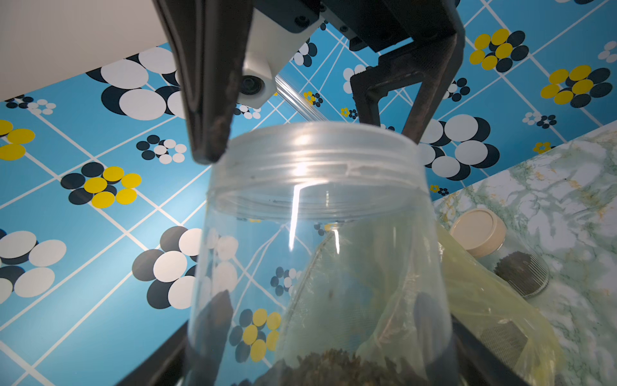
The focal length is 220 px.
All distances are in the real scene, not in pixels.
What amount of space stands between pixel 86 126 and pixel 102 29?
228 millimetres

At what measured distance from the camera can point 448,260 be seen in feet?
0.619

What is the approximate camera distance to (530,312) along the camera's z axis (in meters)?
0.187

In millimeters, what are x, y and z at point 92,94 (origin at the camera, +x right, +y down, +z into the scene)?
(-514, -184, 488)

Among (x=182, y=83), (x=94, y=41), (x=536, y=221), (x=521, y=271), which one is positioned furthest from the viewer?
(x=94, y=41)

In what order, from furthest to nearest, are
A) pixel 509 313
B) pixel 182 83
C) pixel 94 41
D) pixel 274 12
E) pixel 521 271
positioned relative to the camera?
pixel 94 41 → pixel 521 271 → pixel 509 313 → pixel 274 12 → pixel 182 83

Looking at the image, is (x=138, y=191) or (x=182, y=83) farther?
(x=138, y=191)

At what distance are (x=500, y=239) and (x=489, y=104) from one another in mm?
366

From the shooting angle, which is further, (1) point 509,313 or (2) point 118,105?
(2) point 118,105

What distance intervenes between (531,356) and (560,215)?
32.5cm

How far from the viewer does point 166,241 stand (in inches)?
17.52

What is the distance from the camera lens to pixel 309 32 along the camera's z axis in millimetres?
129

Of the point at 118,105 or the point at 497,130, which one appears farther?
the point at 497,130

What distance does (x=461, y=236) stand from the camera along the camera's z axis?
0.363 meters

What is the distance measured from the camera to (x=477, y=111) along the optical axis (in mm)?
553

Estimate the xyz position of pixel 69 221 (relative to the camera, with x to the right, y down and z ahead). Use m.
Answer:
(-0.448, 0.068, 0.386)

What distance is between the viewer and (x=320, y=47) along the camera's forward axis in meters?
0.634

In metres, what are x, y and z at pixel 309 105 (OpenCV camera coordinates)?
(-0.032, -0.253, 0.763)

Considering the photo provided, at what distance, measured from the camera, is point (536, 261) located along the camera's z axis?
0.335m

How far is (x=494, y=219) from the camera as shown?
1.090ft

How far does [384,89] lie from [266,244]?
0.115m

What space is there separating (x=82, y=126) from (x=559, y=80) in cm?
100.9

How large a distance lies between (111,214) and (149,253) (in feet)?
0.336
